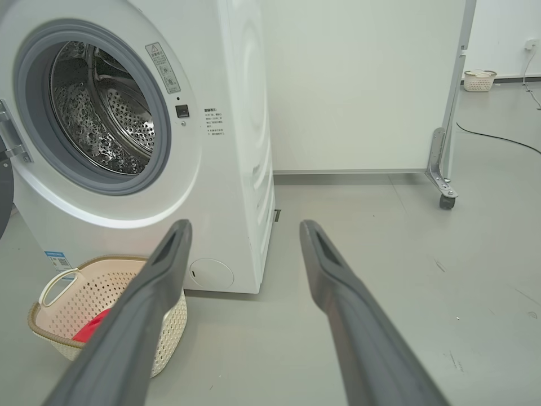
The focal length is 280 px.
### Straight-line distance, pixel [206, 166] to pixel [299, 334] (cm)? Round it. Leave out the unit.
42

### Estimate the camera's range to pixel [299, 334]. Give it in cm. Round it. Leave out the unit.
61

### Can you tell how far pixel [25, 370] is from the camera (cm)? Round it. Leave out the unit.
52

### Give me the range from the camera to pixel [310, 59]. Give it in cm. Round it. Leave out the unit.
99

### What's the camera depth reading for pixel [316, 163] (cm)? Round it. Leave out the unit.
118

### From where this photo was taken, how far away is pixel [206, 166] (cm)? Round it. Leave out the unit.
52

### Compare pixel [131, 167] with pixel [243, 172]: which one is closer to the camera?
pixel [243, 172]

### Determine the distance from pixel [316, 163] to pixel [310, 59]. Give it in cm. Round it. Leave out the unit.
38

